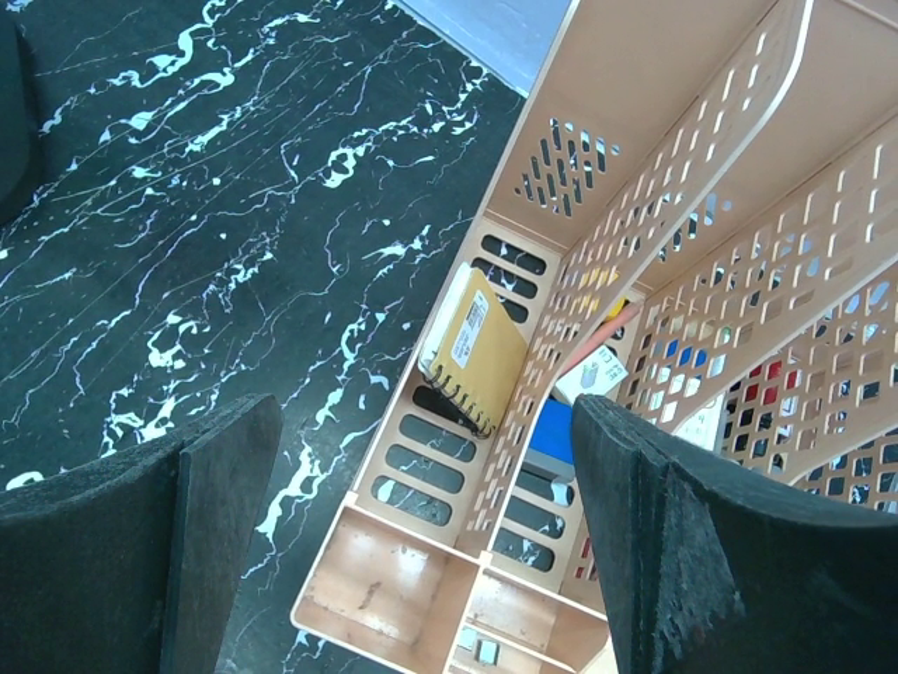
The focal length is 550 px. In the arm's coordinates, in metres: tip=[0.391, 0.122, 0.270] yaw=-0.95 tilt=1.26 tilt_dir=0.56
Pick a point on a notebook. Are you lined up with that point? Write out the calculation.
Notebook: pixel (472, 354)
Going straight down, the gripper lands at: (367, 496)
Offset right in the picture ≈ 0.060 m
Offset up in the picture ≈ 0.084 m
Picture right, in the arm's axes = (cos(yaw), sin(yaw)) = (cos(-0.95), sin(-0.95)) = (0.582, -0.813)
Picture up, in the arm's axes = (-sin(yaw), cos(yaw)) = (0.813, 0.582)
Move = offset right × picture right + offset up × picture up = 0.060 × (0.582, -0.813) + 0.084 × (0.813, 0.582) = (0.103, 0.000) m
Target = tip + move = (0.391, 0.122) + (0.103, 0.000) = (0.494, 0.122) m
Distance to move = √(0.103² + 0.000²) = 0.103 m
Lined up (within 0.02 m)? 0.103 ≥ 0.02, so no
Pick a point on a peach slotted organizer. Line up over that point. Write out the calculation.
Peach slotted organizer: pixel (696, 169)
Going straight down, the gripper lands at: (367, 496)
Offset right in the picture ≈ 0.128 m
Offset up in the picture ≈ 0.120 m
Picture right, in the arm's axes = (cos(yaw), sin(yaw)) = (cos(-0.95), sin(-0.95)) = (0.582, -0.813)
Picture up, in the arm's axes = (-sin(yaw), cos(yaw)) = (0.813, 0.582)
Move = offset right × picture right + offset up × picture up = 0.128 × (0.582, -0.813) + 0.120 × (0.813, 0.582) = (0.172, -0.034) m
Target = tip + move = (0.391, 0.122) + (0.172, -0.034) = (0.563, 0.088) m
Distance to move = √(0.172² + (-0.034)²) = 0.175 m
Lined up to begin with (within 0.02 m)? 0.175 ≥ 0.02, so no
